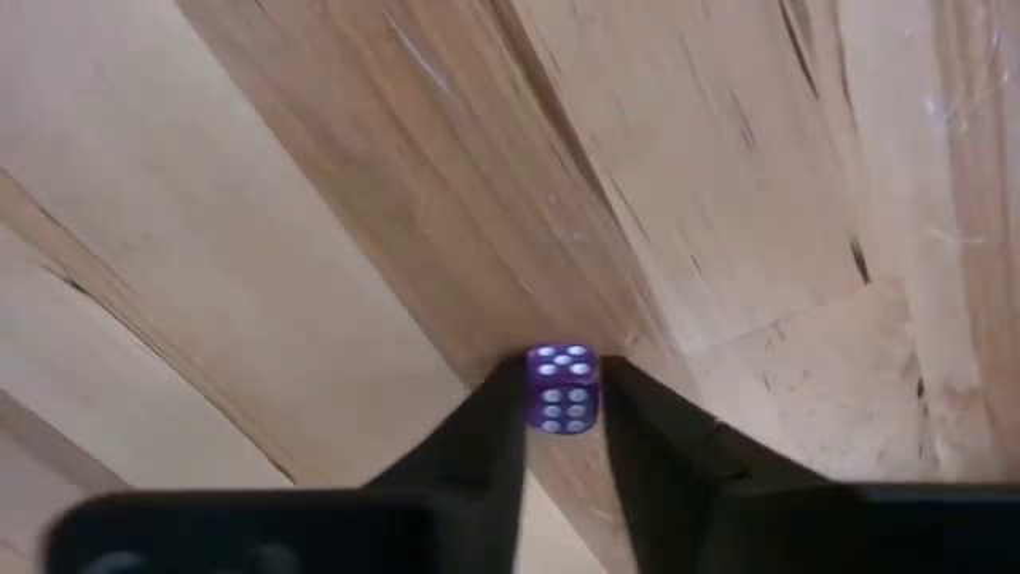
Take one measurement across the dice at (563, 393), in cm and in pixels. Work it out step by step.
Physical size ≈ 1.8 cm
Edges: (563, 343), (563, 434)
Apparent size = 434 - 343 = 91 px
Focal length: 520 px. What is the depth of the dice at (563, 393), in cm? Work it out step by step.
Depth = focal length · physical size / apparent size = 520 · 1.8 / 91 = 10.3 cm
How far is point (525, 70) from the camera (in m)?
0.081
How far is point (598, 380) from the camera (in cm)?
10.2
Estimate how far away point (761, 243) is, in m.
0.095
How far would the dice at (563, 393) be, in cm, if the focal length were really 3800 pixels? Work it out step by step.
Depth = focal length · physical size / apparent size = 3800 · 1.8 / 91 = 75.2 cm
